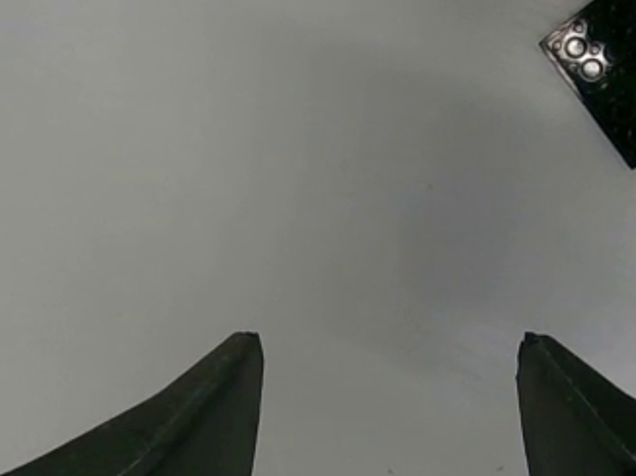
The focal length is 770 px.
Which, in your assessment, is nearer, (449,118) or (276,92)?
(449,118)

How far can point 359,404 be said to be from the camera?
280mm

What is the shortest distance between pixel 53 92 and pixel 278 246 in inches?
4.08

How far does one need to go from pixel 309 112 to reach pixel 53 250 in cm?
12.4

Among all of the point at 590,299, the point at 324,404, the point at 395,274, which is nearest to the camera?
the point at 590,299

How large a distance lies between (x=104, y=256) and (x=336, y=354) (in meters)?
0.099

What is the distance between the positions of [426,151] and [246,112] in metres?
0.065

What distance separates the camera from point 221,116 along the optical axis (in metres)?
0.273

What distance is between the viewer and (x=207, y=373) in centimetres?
12.1

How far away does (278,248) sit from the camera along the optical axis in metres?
0.277

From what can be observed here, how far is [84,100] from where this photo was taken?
0.293m

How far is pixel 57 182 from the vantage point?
0.306 m

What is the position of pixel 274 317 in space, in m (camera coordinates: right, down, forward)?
(-0.015, 0.029, 0.285)

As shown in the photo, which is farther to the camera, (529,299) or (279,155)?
(279,155)

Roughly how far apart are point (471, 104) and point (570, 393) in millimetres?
148

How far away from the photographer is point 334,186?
26.3 cm

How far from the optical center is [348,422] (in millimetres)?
284

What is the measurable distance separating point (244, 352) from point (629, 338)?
152 millimetres

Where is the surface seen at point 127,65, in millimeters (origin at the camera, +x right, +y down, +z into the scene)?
(-67, -62, 282)

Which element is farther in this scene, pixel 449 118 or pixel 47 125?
pixel 47 125

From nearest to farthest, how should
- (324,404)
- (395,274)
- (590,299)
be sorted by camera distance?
(590,299)
(395,274)
(324,404)

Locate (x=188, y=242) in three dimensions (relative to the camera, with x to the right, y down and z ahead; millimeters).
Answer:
(-47, 2, 291)

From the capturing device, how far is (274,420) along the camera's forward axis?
29.6 centimetres
